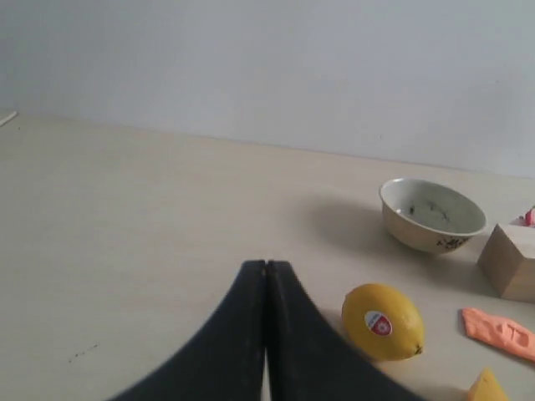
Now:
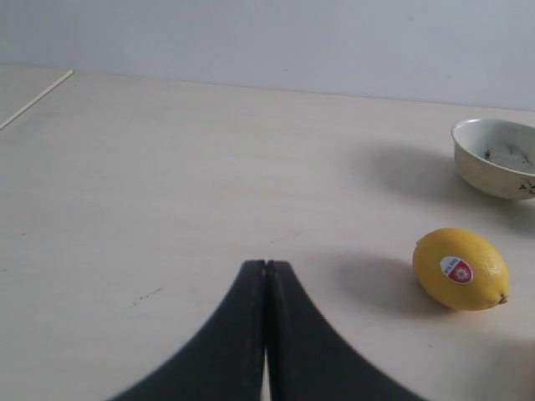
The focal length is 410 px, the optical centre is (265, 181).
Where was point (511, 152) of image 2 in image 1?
[431, 209]
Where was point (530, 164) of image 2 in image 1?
[447, 220]
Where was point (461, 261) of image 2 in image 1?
[382, 316]
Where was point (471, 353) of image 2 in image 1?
out of view
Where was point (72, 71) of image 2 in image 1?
[16, 112]
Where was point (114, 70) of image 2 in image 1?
[62, 114]
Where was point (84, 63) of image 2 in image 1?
[30, 106]
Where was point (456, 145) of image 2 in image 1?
[383, 204]
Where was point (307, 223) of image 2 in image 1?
hidden
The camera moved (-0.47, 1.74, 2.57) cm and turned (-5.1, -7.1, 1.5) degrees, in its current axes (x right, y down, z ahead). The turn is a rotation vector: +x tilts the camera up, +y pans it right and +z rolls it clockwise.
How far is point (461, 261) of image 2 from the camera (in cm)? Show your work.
Match in image 1: (382, 316)
Lens distortion: small
Without the rotation = (382, 316) rotated by (5.1, 7.1, -1.5) degrees = (439, 278)
Shift in x = 439 − 461 = -22 px
Pixels from centre = 439 − 265 = 174 px
Depth = (focal length × move right − pixels from centre × move ahead) ÷ shift = (410 × (-0.47) − 174 × 2.57) ÷ (-22) = (-192.7 − 447.18) ÷ (-22) = -639.88 ÷ (-22) = 29.1 cm
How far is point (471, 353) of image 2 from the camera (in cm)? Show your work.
Match in image 1: out of view, so can't triangulate
Estimated depth ≈ 29.7 cm
